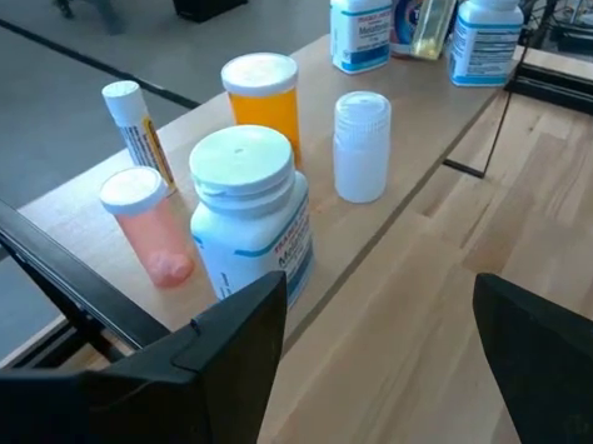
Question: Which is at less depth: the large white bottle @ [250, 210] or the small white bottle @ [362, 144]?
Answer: large white bottle

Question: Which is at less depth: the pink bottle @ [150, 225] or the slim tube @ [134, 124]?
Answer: pink bottle

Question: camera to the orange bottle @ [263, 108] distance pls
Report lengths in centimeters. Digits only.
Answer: 24.3

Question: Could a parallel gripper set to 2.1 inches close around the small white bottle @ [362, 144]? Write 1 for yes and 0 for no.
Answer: 1

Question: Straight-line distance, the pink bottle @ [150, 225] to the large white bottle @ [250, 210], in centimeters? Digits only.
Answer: 6.2

